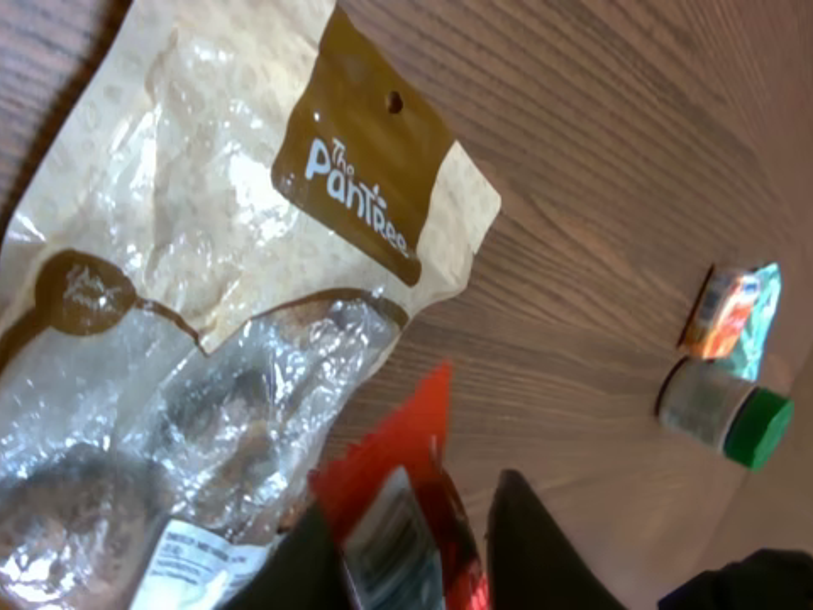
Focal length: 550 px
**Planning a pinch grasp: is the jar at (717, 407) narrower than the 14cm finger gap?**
Yes.

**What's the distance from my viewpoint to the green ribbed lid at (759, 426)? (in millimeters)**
The range from the camera to the green ribbed lid at (759, 426) is 420mm.

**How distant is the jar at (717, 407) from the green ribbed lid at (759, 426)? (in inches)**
The actual distance between the green ribbed lid at (759, 426) and the jar at (717, 407) is close to 1.3in.

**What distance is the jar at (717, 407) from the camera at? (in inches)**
Looking through the camera, the jar at (717, 407) is about 17.4in away.

